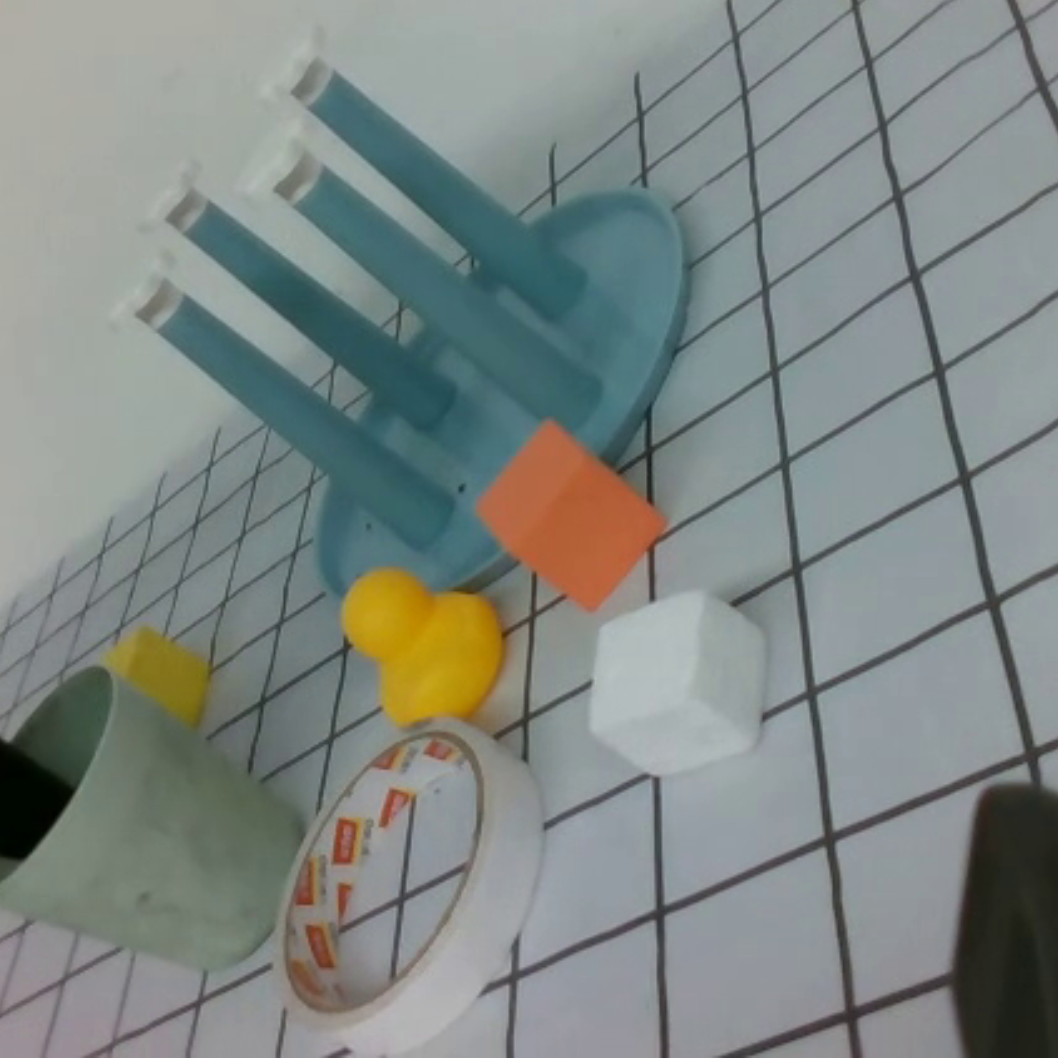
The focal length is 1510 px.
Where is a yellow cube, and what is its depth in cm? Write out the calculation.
Position in the image: (166, 670)
Edges: (123, 639), (203, 698)
Size in pixels = √((203 − 123)² + (698 − 639)²) = 99 px
True size ≈ 3.7 cm
Distance = focal length × true size / size in pixels = 1510 × 3.7 / 99 = 56.4 cm
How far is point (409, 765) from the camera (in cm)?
42.5
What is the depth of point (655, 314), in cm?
47.2
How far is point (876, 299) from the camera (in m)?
0.399
